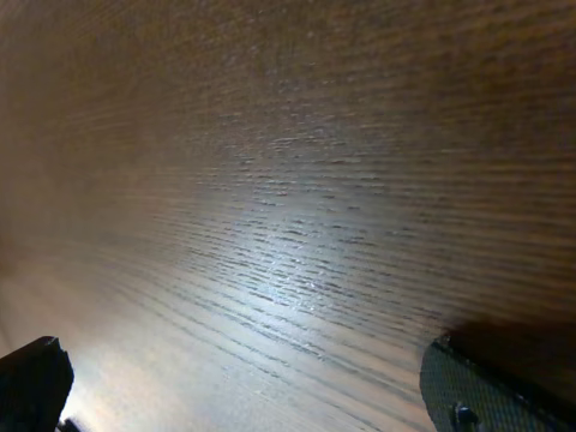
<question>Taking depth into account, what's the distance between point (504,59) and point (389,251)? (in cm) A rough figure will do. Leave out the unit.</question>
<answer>5</answer>
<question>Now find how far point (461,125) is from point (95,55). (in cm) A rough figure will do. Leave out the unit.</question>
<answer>14</answer>
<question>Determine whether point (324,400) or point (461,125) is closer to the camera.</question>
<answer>point (461,125)</answer>
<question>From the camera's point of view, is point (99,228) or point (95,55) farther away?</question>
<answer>point (99,228)</answer>
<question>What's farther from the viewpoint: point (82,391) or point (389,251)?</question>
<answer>point (82,391)</answer>
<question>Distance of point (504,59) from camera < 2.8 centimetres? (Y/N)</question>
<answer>N</answer>
